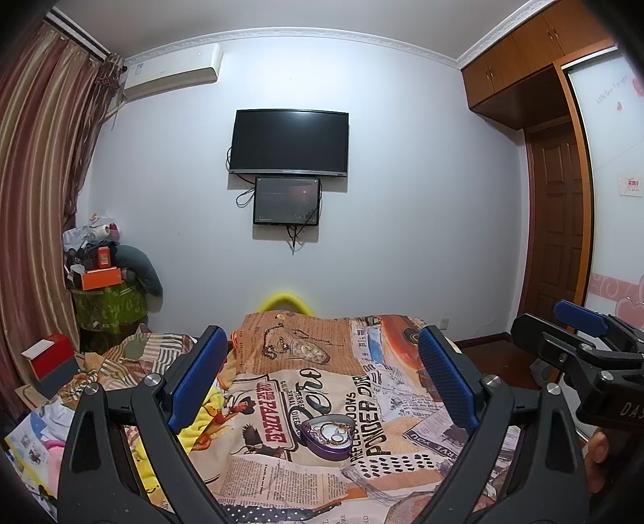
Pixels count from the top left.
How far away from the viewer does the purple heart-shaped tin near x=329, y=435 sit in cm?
36.0

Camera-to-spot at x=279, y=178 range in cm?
143.2

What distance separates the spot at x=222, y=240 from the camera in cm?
151.7

